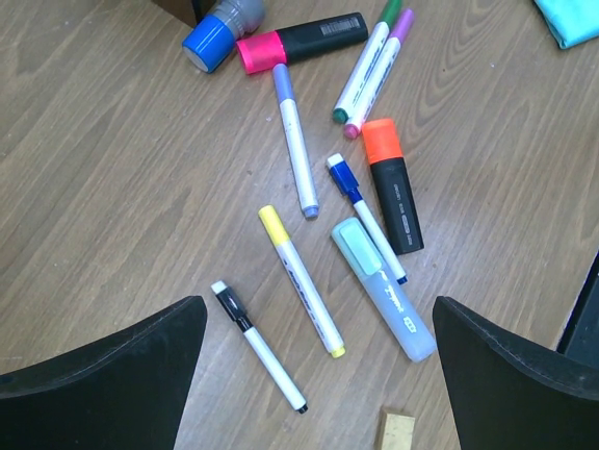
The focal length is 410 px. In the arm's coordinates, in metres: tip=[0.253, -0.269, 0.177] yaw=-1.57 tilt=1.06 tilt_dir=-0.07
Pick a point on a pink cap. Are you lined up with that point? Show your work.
Pink cap: pixel (262, 51)
Going straight down, the gripper lands at: (300, 317)
Offset right in the image ~ -0.033 m
Offset up in the image ~ 0.200 m
Image right, in the arm's axes = (cos(yaw), sin(yaw)) = (cos(-1.57), sin(-1.57)) = (0.001, -1.000)
Image up, in the arm's axes = (-sin(yaw), cos(yaw)) = (1.000, 0.001)
Move = offset right * image right + offset up * image up = -0.033 * (0.001, -1.000) + 0.200 * (1.000, 0.001) = (0.200, 0.033) m
New position = tip + move = (0.253, -0.269) + (0.200, 0.033) = (0.453, -0.236) m
Length of the move = sqrt(0.200**2 + 0.033**2) = 0.203 m
Lined up (within 0.02 m)? 0.203 >= 0.02, so no
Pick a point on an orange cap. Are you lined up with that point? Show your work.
Orange cap: pixel (380, 134)
Going straight down, the gripper lands at: (300, 317)
Offset right in the image ~ 0.058 m
Offset up in the image ~ 0.139 m
Image right, in the arm's axes = (cos(yaw), sin(yaw)) = (cos(-1.57), sin(-1.57)) = (0.001, -1.000)
Image up, in the arm's axes = (-sin(yaw), cos(yaw)) = (1.000, 0.001)
Move = offset right * image right + offset up * image up = 0.058 * (0.001, -1.000) + 0.139 * (1.000, 0.001) = (0.139, -0.058) m
New position = tip + move = (0.253, -0.269) + (0.139, -0.058) = (0.392, -0.327) m
Length of the move = sqrt(0.139**2 + (-0.058)**2) = 0.151 m
Lined up (within 0.02 m)? 0.151 >= 0.02, so no
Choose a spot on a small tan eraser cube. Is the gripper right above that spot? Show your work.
Small tan eraser cube: pixel (396, 426)
Going straight down, the gripper lands at: (300, 317)
Offset right in the image ~ 0.070 m
Offset up in the image ~ -0.077 m
Image right, in the arm's axes = (cos(yaw), sin(yaw)) = (cos(-1.57), sin(-1.57)) = (0.001, -1.000)
Image up, in the arm's axes = (-sin(yaw), cos(yaw)) = (1.000, 0.001)
Move = offset right * image right + offset up * image up = 0.070 * (0.001, -1.000) + (-0.077) * (1.000, 0.001) = (-0.077, -0.070) m
New position = tip + move = (0.253, -0.269) + (-0.077, -0.070) = (0.176, -0.339) m
Length of the move = sqrt((-0.077)**2 + (-0.070)**2) = 0.104 m
Lined up (within 0.02 m)? 0.104 >= 0.02, so no
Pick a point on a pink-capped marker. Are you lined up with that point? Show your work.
Pink-capped marker: pixel (400, 30)
Going straight down, the gripper lands at: (300, 317)
Offset right in the image ~ 0.078 m
Offset up in the image ~ 0.235 m
Image right, in the arm's axes = (cos(yaw), sin(yaw)) = (cos(-1.57), sin(-1.57)) = (0.001, -1.000)
Image up, in the arm's axes = (-sin(yaw), cos(yaw)) = (1.000, 0.001)
Move = offset right * image right + offset up * image up = 0.078 * (0.001, -1.000) + 0.235 * (1.000, 0.001) = (0.235, -0.078) m
New position = tip + move = (0.253, -0.269) + (0.235, -0.078) = (0.488, -0.347) m
Length of the move = sqrt(0.235**2 + (-0.078)**2) = 0.248 m
Lined up (within 0.02 m)? 0.248 >= 0.02, so no
